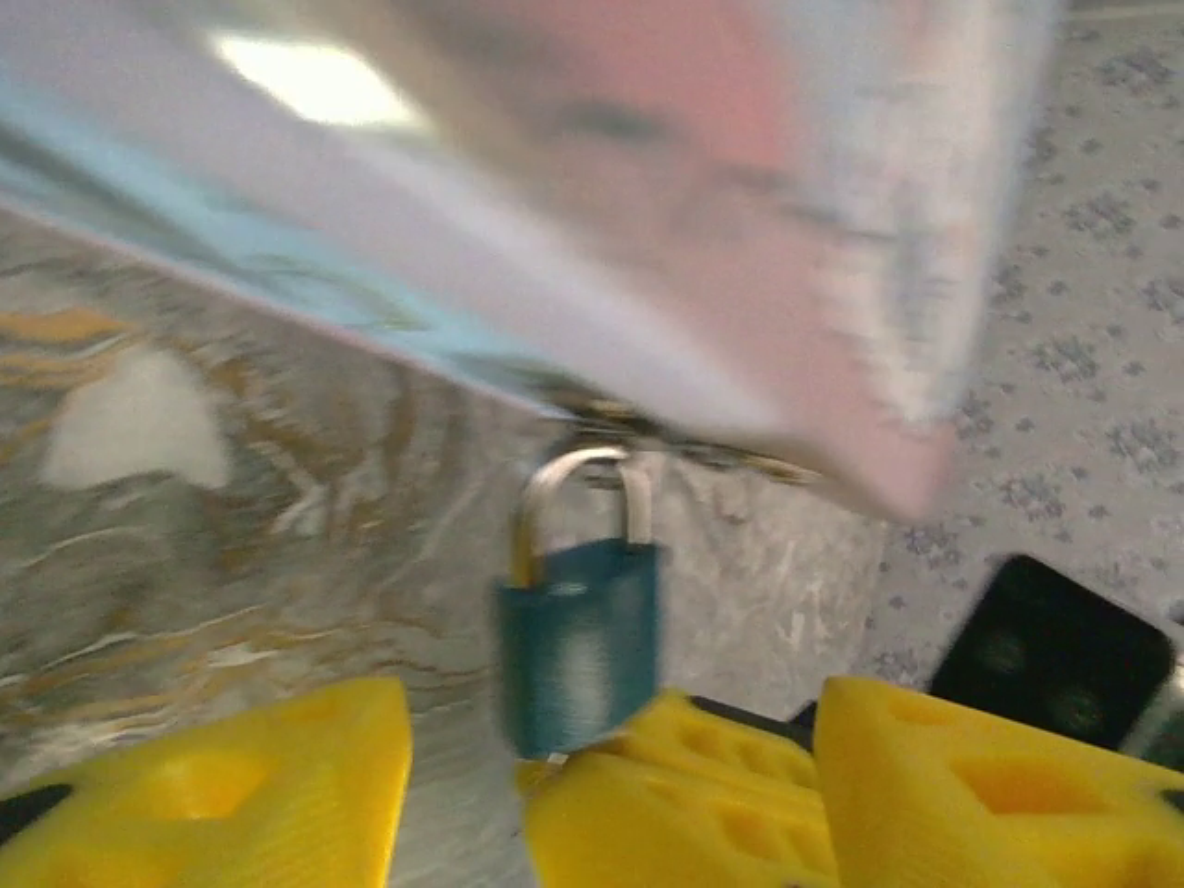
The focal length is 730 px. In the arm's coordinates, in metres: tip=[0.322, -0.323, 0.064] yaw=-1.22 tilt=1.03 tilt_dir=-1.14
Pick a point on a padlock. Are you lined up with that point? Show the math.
Padlock: pixel (578, 637)
Spot straight below the gripper: (592, 710)
Gap right in the image ≈ 0.001 m
Gap up in the image ≈ 0.010 m
Image right, in the arm's axes = (cos(yaw), sin(yaw)) = (cos(-1.22), sin(-1.22)) = (0.344, -0.939)
Image up, in the arm's axes = (-sin(yaw), cos(yaw)) = (0.939, 0.344)
Move = gap right · image right + gap up · image up = 0.001 · (0.344, -0.939) + 0.010 · (0.939, 0.344) = (0.010, 0.003) m
New position = tip + move = (0.322, -0.323) + (0.010, 0.003) = (0.332, -0.320) m
Length of the move = √(0.010² + 0.003²) = 0.010 m
Lined up (within 0.02 m)? 0.010 < 0.02, so yes
